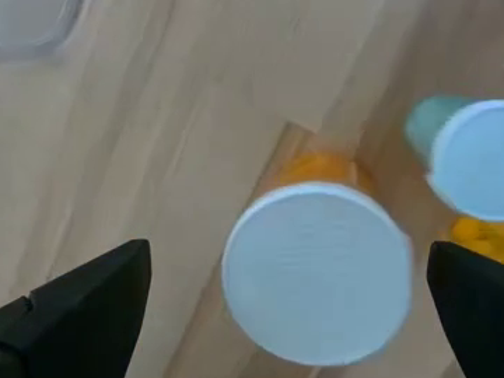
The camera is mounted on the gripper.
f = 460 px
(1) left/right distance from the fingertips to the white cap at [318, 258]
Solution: Should be 8 millimeters to the right.
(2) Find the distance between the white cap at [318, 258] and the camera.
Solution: Approximately 138 millimeters.
